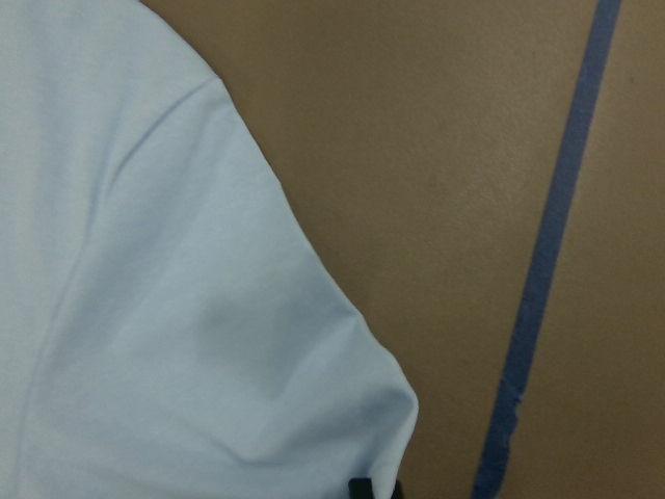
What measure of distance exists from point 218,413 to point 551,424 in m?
0.129

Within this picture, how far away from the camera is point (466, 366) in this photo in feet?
0.632

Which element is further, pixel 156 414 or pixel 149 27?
pixel 149 27

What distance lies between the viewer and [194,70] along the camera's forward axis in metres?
0.222

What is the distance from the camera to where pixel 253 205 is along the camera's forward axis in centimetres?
20.8

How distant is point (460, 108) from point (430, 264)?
0.072 m

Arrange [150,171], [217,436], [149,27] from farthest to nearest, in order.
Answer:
[149,27]
[150,171]
[217,436]

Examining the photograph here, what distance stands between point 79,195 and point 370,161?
5.10 inches

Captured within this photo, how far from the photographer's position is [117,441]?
0.183 meters

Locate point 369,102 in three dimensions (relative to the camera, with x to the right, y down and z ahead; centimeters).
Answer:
(1.6, -6.6, 21.7)

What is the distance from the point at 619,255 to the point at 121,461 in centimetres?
21.4

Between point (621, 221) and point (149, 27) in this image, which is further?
point (149, 27)

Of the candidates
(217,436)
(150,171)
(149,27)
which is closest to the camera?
(217,436)

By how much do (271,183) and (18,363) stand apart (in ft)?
0.412

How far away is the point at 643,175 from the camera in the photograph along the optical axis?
20.6 centimetres

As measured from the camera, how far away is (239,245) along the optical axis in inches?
8.05

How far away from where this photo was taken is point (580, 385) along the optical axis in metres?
0.189

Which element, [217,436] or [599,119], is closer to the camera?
[217,436]

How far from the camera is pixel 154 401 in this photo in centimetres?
18.7

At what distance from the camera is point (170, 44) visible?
0.225 m

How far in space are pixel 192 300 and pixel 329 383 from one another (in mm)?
66

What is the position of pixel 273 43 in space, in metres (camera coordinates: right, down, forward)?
(-0.028, -0.096, 0.225)

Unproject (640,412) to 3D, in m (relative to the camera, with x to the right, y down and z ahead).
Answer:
(0.120, 0.064, 0.187)
